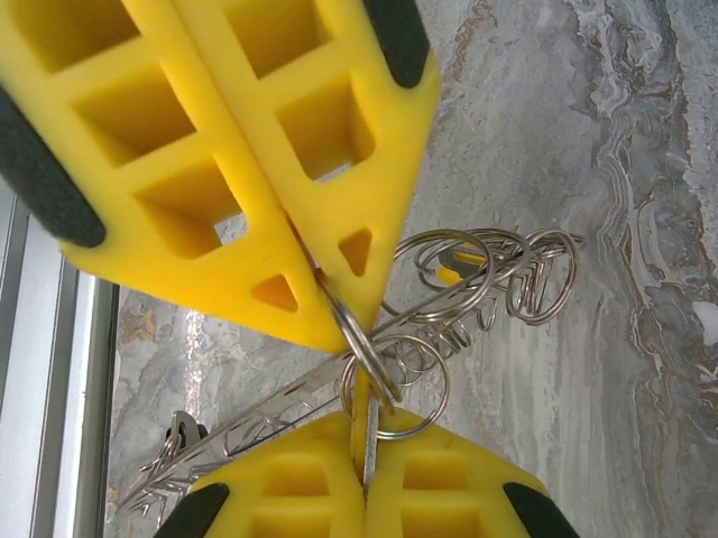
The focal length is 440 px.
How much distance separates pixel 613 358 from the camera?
208 millimetres

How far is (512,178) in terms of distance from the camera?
0.776 ft

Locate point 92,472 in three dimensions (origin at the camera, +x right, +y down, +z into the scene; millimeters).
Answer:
(-120, 91, 194)

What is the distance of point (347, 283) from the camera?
5.9 cm

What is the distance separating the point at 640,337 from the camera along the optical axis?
8.30 inches

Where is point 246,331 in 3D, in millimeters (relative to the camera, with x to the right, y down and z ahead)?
(-55, 30, 211)

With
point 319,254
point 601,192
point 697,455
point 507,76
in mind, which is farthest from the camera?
point 507,76

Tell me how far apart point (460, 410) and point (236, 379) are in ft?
0.345

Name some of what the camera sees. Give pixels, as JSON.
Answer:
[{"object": "keyring", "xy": [241, 434]}]

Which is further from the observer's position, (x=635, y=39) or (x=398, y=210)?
(x=635, y=39)

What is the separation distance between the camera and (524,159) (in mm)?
240

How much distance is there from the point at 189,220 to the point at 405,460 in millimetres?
51

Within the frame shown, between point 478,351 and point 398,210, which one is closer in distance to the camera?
point 398,210

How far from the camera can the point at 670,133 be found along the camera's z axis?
24.5 centimetres

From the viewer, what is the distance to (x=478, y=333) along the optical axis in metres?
0.212

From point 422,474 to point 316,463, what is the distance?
1.8 centimetres

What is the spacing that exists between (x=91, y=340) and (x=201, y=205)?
0.190 meters

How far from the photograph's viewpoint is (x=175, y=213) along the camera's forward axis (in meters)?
0.060
